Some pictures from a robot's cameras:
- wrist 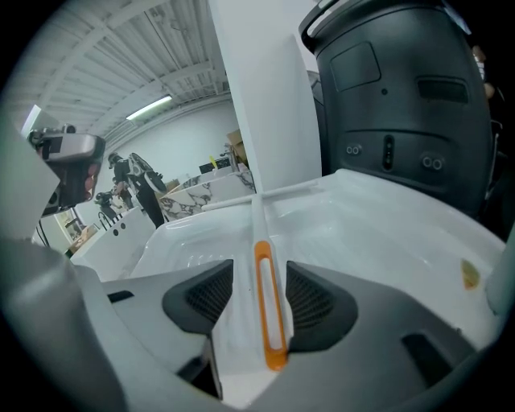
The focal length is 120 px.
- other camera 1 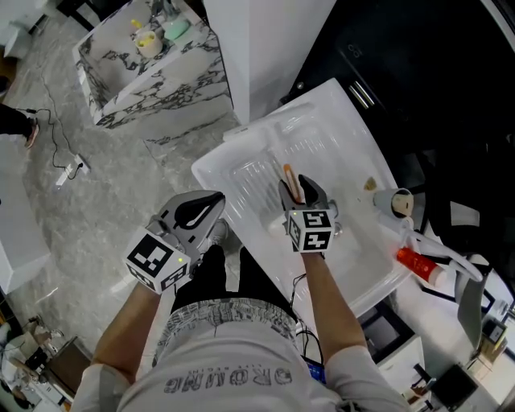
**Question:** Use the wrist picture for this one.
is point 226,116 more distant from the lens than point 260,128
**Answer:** Yes.

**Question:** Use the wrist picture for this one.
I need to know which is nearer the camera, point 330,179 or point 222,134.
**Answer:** Point 330,179.

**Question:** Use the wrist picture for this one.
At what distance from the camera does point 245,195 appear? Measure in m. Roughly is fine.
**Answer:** Roughly 0.6 meters.

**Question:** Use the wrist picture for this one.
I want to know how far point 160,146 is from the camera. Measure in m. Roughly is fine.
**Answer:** Roughly 3.1 meters.

